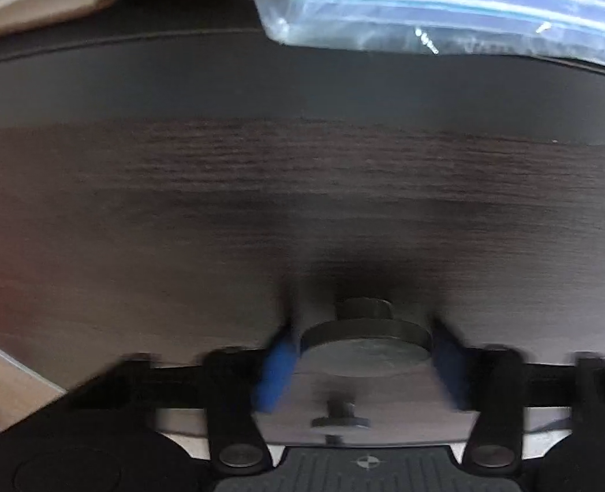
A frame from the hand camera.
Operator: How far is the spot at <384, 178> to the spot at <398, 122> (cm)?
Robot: 1.6 cm
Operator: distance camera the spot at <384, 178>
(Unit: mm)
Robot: Looks like 87 mm.
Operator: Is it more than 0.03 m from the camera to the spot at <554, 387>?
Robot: yes
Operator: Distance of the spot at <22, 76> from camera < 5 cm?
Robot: no
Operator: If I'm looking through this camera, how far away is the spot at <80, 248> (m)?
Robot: It's about 0.123 m away.
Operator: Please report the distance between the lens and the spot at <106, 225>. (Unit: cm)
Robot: That's 11.0 cm.
